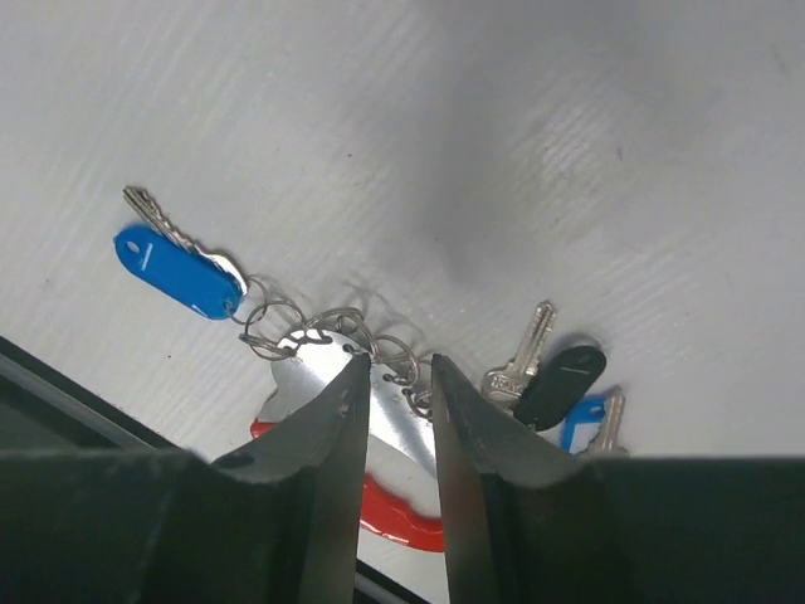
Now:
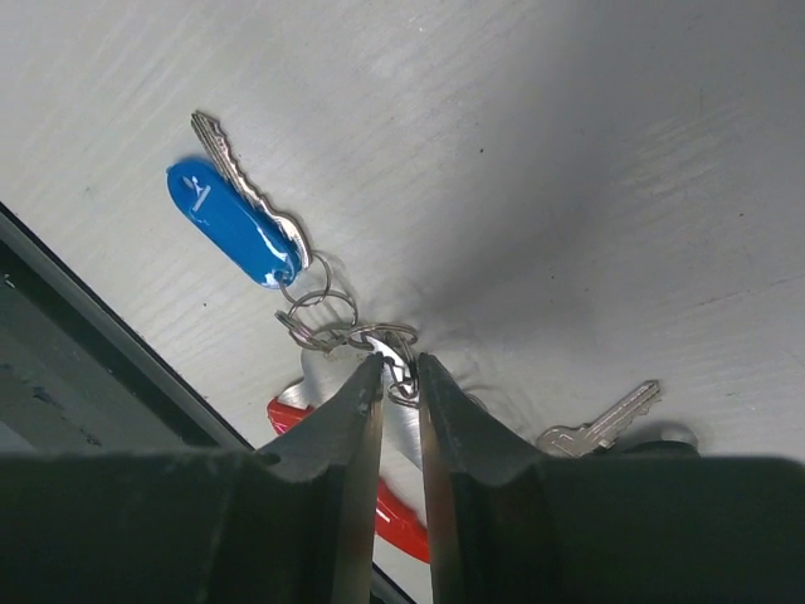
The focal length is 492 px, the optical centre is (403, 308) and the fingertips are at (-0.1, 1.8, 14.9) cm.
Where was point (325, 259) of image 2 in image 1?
[259, 280]
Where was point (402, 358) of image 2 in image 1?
[359, 342]
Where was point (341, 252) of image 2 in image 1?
[270, 270]
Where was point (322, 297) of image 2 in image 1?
[264, 310]
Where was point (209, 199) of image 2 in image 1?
[153, 255]
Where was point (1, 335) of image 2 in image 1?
out of view
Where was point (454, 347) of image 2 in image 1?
[400, 321]
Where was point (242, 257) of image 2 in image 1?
[191, 299]
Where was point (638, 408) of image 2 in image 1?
[544, 330]
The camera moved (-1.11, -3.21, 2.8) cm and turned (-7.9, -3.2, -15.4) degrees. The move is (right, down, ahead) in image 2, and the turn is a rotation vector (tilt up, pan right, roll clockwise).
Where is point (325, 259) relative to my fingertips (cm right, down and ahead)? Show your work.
In image 1: (259, 280)
Lens distortion: small
Without the rotation = (259, 280) rotated by (7.9, 3.2, 15.4) degrees = (307, 178)
Disparity in y = 178 - 259 = -81 px
Pixels from centre = 178 - 308 = -130 px
Depth = (focal length * move down - pixels from centre * move ahead) / disparity = (492 * (-3.21) - (-130) * 2.8) / (-81) = (-1579.32 - (-364)) / (-81) = -1215.32 / (-81) = 15.0 cm
Right of the camera = (x - centre x) * depth / focal length = (325 - 403) * 15.0 / 492 = -2.4 cm
Down from the camera = (y - centre y) * depth / focal length = (259 - 308) * 15.0 / 492 = -1.5 cm
Offset = (right, down, depth) - fingertips = (-2.4, -1.5, 15.0) - (-0.1, 1.8, 14.9) = (-2.3, -3.3, 0.1) cm
Would closing now pinch that exact spot? no
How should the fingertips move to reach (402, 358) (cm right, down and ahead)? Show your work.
In image 1: (359, 342)
Lens distortion: small
Without the rotation = (359, 342) rotated by (7.9, 3.2, 15.4) degrees = (388, 266)
Disparity in y = 266 - 358 = -92 px
Pixels from centre = 266 - 308 = -42 px
Depth = (focal length * move down - pixels from centre * move ahead) / disparity = (492 * (-3.21) - (-42) * 2.8) / (-92) = (-1579.32 - (-117.6)) / (-92) = -1461.72 / (-92) = 15.9 cm
Right of the camera = (x - centre x) * depth / focal length = (402 - 403) * 15.9 / 492 = 0.0 cm
Down from the camera = (y - centre y) * depth / focal length = (358 - 308) * 15.9 / 492 = 1.6 cm
Offset = (right, down, depth) - fingertips = (0.0, 1.6, 15.9) - (-0.1, 1.8, 14.9) = (0.1, -0.2, 1.0) cm
Would closing now pinch that exact spot? maybe
